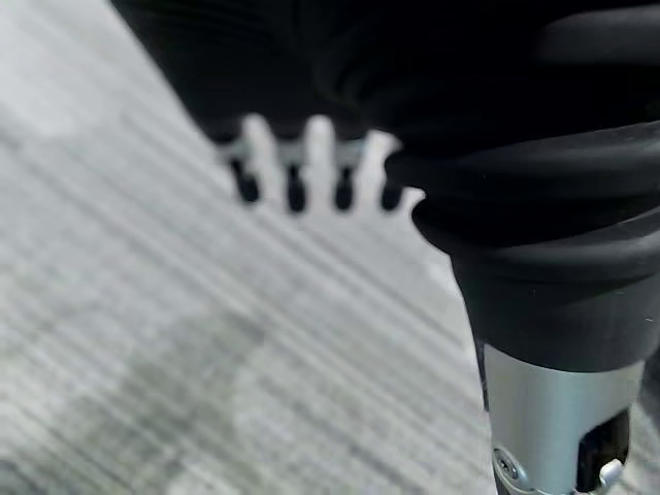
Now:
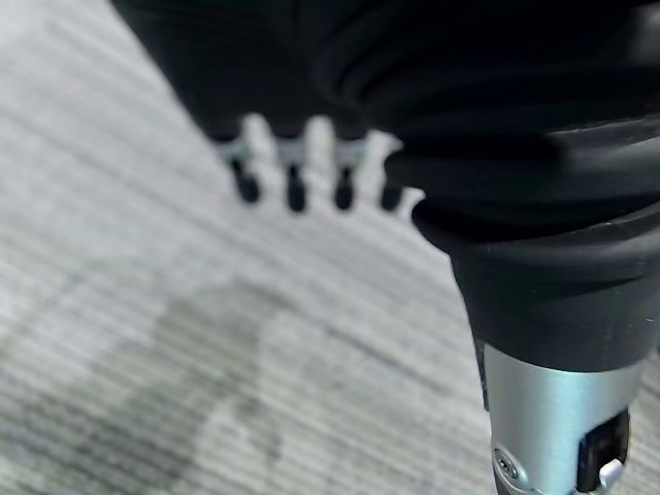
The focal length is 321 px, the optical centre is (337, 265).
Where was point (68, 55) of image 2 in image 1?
[137, 146]
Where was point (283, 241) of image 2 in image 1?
[312, 342]
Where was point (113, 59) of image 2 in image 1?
[177, 153]
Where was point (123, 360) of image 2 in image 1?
[140, 471]
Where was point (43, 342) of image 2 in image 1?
[65, 444]
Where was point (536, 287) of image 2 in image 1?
on the gripper
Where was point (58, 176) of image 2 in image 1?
[109, 264]
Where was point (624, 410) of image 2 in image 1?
on the gripper
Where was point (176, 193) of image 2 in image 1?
[217, 286]
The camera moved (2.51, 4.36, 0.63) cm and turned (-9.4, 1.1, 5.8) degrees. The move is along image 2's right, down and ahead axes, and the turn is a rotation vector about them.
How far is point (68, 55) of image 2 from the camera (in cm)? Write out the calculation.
Same point in image 1: (137, 146)
Lens distortion: small
With the camera's turn undone = (137, 146) rotated by (9.4, -1.1, -5.8) degrees = (98, 104)
Disparity in y = 104 - 55 = 49 px
Pixels from centre = 104 - 265 = -161 px
Depth = (focal length * move down - pixels from centre * move ahead) / disparity = (321 * 4.36 - (-161) * 0.63) / 49 = (1399.56 - (-101.43)) / 49 = 1500.99 / 49 = 30.6 cm
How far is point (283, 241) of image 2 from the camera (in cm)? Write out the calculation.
Same point in image 1: (312, 342)
Lens distortion: small
With the camera's turn undone = (312, 342) rotated by (9.4, -1.1, -5.8) degrees = (312, 290)
Disparity in y = 290 - 241 = 49 px
Pixels from centre = 290 - 265 = 25 px
Depth = (focal length * move down - pixels from centre * move ahead) / disparity = (321 * 4.36 - 25 * 0.63) / 49 = (1399.56 - 15.75) / 49 = 1383.81 / 49 = 28.2 cm
